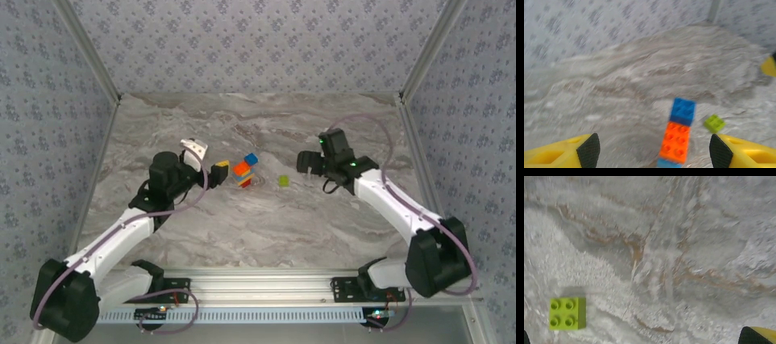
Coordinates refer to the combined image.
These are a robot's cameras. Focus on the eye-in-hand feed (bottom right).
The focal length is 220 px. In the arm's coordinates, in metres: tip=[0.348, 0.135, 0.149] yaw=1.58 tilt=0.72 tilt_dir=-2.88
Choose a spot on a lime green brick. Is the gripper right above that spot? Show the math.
Lime green brick: at (567, 313)
Going straight down, the gripper lands at: (663, 324)
Offset right in the picture ≈ -0.092 m
Offset up in the picture ≈ 0.013 m
Picture right, in the arm's axes = (cos(yaw), sin(yaw)) = (cos(1.58), sin(1.58)) = (-0.009, 1.000)
Picture up, in the arm's axes = (-sin(yaw), cos(yaw)) = (-1.000, -0.009)
Move = offset right × picture right + offset up × picture up = -0.092 × (-0.009, 1.000) + 0.013 × (-1.000, -0.009) = (-0.012, -0.092) m
Target = tip + move = (0.348, 0.135) + (-0.012, -0.092) = (0.336, 0.043) m
Distance to move = √((-0.012)² + (-0.092)²) = 0.093 m
Lined up (within 0.02 m)? 0.093 ≥ 0.02, so no
